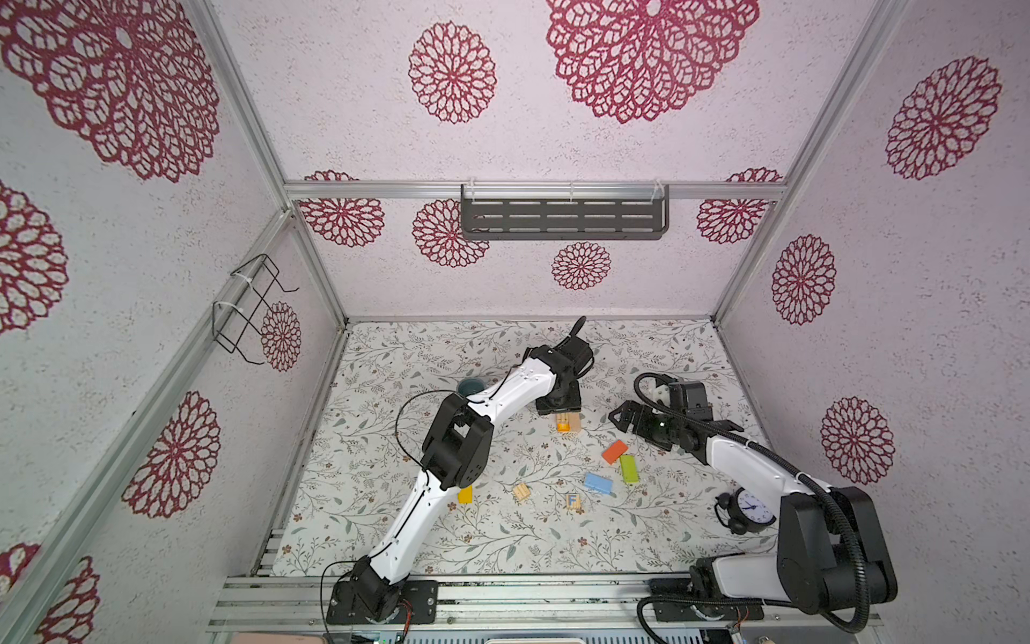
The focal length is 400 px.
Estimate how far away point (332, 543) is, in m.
0.823
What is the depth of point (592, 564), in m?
0.800
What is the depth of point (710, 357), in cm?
115.0
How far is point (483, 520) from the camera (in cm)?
85.7
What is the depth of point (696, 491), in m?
0.899
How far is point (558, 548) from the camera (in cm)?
82.2
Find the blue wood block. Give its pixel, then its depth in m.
(592, 481), 0.902 m
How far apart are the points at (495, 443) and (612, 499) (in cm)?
29.6
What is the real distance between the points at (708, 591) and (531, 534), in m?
0.335
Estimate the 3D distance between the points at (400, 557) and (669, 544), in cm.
54.0
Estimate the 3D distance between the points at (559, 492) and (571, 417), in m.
0.184
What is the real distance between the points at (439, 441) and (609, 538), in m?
0.450
